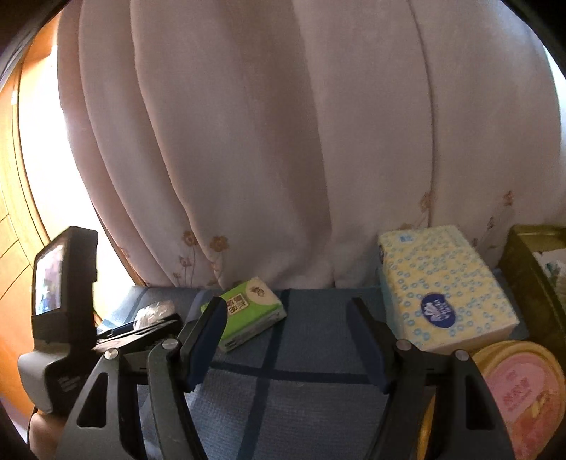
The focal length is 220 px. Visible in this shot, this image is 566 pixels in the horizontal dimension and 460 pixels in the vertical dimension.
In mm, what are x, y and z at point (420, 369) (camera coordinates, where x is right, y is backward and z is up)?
(45, -53, -42)

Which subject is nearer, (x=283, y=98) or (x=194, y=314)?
(x=283, y=98)

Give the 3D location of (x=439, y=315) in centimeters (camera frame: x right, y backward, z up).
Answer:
(9.5, -10.4, -4.4)

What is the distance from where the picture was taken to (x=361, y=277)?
0.743 feet

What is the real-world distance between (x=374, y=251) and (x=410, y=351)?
0.149m

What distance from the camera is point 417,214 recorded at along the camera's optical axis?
0.177 m

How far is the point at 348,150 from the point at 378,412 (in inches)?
7.42

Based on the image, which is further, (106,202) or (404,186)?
(106,202)

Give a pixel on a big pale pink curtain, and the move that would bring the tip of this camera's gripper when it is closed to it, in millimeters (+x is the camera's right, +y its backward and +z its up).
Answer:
(283, 142), offset (-2, -19, 111)

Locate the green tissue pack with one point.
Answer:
(248, 311)

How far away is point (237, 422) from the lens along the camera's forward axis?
0.115 m

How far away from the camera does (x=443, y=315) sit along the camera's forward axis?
10.3 cm

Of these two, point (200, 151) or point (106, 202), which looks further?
point (106, 202)

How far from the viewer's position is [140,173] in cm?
16.3

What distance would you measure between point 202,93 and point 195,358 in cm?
15.2

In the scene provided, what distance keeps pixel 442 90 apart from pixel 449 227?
0.129 metres

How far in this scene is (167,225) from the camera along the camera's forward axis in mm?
204

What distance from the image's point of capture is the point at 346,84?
0.369ft

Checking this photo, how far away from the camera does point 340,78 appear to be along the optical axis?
0.110 metres
